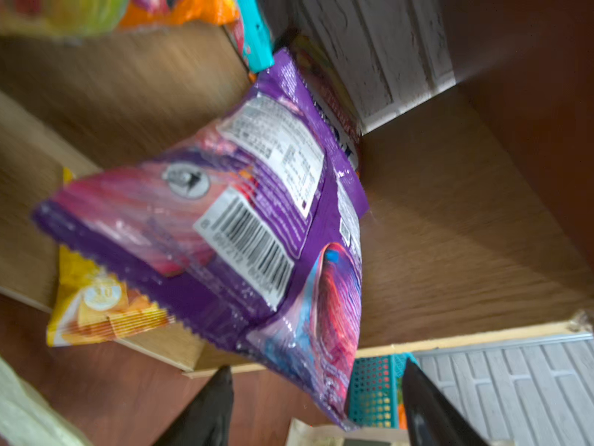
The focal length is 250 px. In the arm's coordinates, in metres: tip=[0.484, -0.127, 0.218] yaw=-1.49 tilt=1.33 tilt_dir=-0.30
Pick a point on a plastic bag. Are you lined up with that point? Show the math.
Plastic bag: pixel (274, 208)
Going straight down, the gripper lands at: (84, 410)
Gap right in the image: about -0.037 m, after correcting for the viewing angle (in raw pixels, the point is right of the landing spot)
Gap up in the image: about 0.049 m
Image right, in the arm's axes = (cos(yaw), sin(yaw)) = (cos(-1.49), sin(-1.49)) = (0.081, -0.997)
Image up, in the arm's axes = (-sin(yaw), cos(yaw)) = (0.997, 0.081)
Move = gap right * image right + gap up * image up = -0.037 * (0.081, -0.997) + 0.049 * (0.997, 0.081) = (0.046, 0.041) m
Target = tip + move = (0.484, -0.127) + (0.046, 0.041) = (0.530, -0.086) m
Length of the move = sqrt(0.046^2 + 0.041^2) = 0.062 m
Lined up (within 0.02 m)? 0.062 >= 0.02, so no
